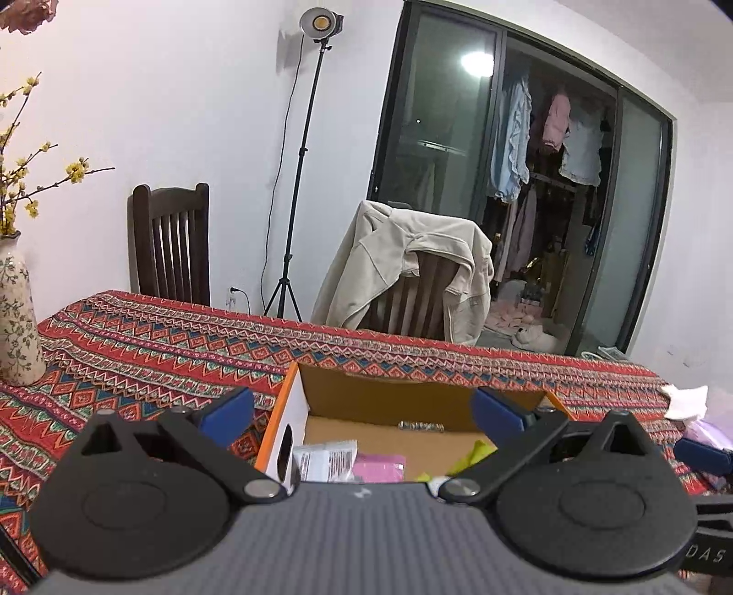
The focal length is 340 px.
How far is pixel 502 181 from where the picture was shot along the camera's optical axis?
2.29 metres

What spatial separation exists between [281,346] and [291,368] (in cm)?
20.0

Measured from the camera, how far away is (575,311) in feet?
8.73

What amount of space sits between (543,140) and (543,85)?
529mm

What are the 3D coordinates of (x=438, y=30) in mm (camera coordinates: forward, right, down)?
(1555, 456, -1668)

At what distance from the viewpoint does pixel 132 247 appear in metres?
0.69

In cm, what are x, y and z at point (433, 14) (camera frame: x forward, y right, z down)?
(150.7, 43.2, -178.1)

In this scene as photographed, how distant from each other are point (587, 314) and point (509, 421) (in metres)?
2.66

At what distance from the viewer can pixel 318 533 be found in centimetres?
4.7

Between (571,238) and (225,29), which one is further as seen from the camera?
(571,238)

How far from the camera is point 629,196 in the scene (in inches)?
73.62

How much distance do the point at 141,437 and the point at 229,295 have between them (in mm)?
1461

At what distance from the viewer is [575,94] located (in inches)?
80.81

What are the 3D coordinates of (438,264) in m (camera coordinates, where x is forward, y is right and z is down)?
(1.168, 0.262, -0.138)

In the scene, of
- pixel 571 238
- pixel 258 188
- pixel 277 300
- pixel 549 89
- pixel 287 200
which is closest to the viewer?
pixel 258 188

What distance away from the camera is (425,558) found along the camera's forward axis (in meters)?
0.04

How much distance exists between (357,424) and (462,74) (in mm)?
2092

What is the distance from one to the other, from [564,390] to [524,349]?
2.22 metres

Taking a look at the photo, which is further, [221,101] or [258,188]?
[258,188]

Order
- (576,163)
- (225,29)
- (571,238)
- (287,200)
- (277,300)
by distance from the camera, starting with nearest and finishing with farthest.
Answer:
(225,29), (287,200), (277,300), (576,163), (571,238)

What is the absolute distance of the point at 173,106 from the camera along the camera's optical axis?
2.313 ft

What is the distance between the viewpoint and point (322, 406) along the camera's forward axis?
15.23 inches
